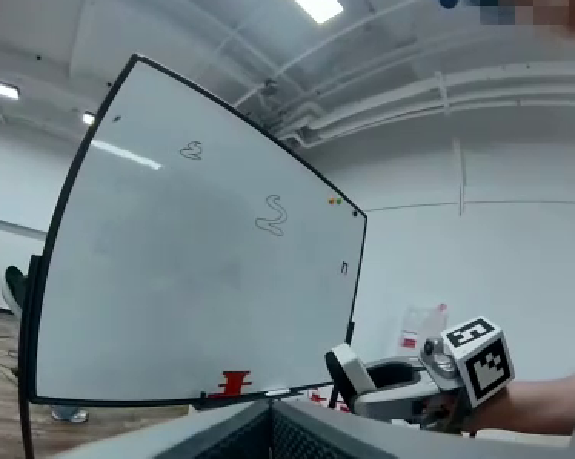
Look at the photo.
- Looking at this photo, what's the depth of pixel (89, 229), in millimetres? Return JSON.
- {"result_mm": 419}
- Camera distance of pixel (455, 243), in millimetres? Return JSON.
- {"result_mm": 1510}
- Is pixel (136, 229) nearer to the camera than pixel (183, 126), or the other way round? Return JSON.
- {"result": "pixel (136, 229)"}
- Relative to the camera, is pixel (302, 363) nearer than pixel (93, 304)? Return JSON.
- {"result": false}
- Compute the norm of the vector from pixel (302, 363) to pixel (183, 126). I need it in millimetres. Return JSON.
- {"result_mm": 922}
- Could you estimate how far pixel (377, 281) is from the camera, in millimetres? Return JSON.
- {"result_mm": 1769}
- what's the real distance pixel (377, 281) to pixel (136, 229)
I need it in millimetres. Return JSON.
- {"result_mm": 1721}
